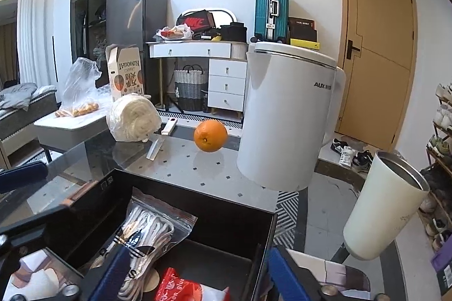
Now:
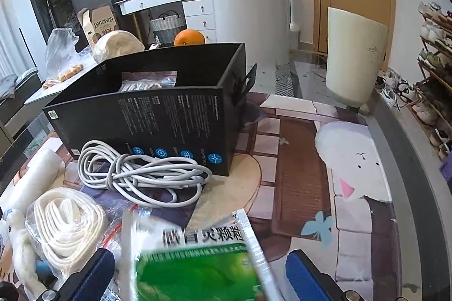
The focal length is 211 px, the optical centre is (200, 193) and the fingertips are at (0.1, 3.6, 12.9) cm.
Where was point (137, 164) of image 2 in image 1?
out of view
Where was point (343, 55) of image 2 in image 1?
[375, 218]
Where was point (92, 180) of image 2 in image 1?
out of view
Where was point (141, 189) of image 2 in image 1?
out of view
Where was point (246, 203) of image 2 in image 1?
out of view
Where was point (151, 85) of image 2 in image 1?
[163, 226]
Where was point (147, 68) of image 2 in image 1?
[163, 197]
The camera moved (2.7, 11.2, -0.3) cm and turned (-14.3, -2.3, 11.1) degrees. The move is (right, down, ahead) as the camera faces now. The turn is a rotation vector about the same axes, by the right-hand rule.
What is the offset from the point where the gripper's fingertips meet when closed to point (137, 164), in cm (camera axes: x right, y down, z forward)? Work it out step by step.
Same point in image 1: out of view, so can't triangulate
Depth ~ 16.0 cm
Right of the camera ~ -5.0 cm
Down from the camera ~ -2.3 cm
From the fingertips = (right, down, depth) - fingertips = (-5.0, -2.3, 16.0) - (0.1, 3.6, 12.9) = (-5.1, -5.9, 3.1) cm
Is that point where the fingertips would close? no
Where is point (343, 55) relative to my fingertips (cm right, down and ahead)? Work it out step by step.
Same point in image 1: (375, 218)
Lens distortion: too large to triangulate
Depth ~ 16.8 cm
Right of the camera ~ 17.3 cm
Down from the camera ~ -16.7 cm
From the fingertips = (right, down, depth) - fingertips = (17.3, -16.7, 16.8) - (0.1, 3.6, 12.9) = (17.2, -20.3, 3.9) cm
Is that point where the fingertips would close? no
